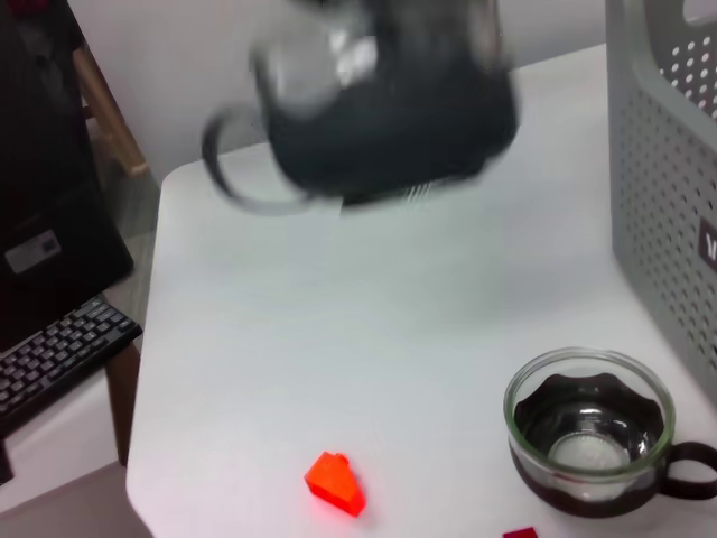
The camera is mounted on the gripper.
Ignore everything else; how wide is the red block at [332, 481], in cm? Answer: 2.0 cm.
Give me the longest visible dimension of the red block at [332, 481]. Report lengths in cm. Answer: 3.2 cm.
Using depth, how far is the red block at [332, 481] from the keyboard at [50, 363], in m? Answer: 0.547 m.
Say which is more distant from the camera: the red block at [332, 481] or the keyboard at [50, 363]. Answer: The keyboard.
